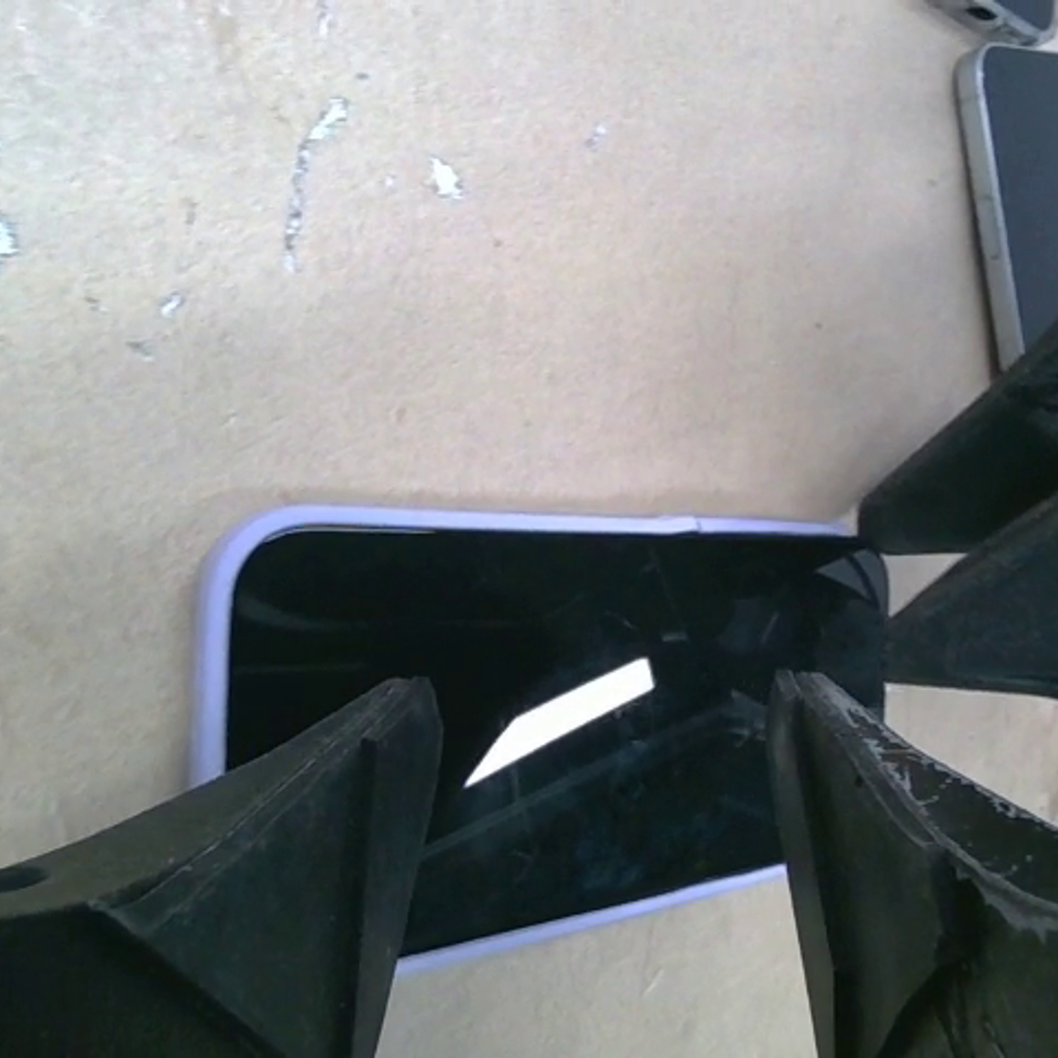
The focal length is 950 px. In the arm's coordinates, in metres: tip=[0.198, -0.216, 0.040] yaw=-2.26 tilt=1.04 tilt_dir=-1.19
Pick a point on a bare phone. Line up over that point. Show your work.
Bare phone: at (1026, 109)
Spot straight below the gripper: (511, 681)
Offset right in the image ~ 0.171 m
Offset up in the image ~ 0.156 m
Image right, in the arm's axes = (cos(yaw), sin(yaw)) = (cos(-2.26), sin(-2.26)) = (-0.636, -0.772)
Image up, in the arm's axes = (-sin(yaw), cos(yaw)) = (0.772, -0.636)
Move = offset right * image right + offset up * image up = 0.171 * (-0.636, -0.772) + 0.156 * (0.772, -0.636) = (0.012, -0.231) m
New position = tip + move = (0.198, -0.216) + (0.012, -0.231) = (0.210, -0.447) m
Length of the move = sqrt(0.012**2 + (-0.231)**2) = 0.231 m
Lined up before moving (within 0.02 m)? 0.231 >= 0.02, so no
